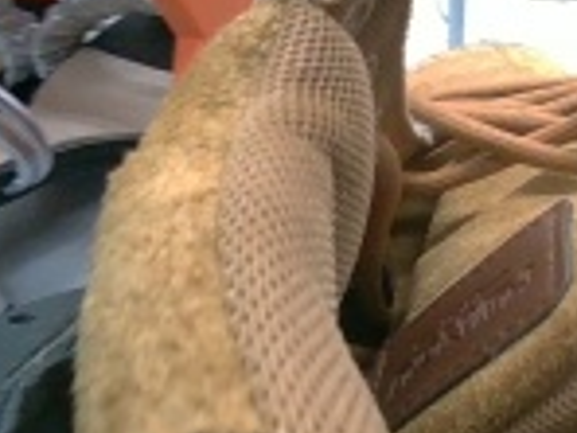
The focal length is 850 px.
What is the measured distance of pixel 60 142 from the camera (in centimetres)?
26.7

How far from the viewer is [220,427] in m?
0.055

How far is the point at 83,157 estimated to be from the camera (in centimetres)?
27.2

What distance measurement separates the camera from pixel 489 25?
192.6cm

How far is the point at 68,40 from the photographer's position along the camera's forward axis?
368 millimetres

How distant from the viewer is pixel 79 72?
35.6 cm

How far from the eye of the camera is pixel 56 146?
10.39 inches

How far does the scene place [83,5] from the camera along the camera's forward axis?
1.162 feet
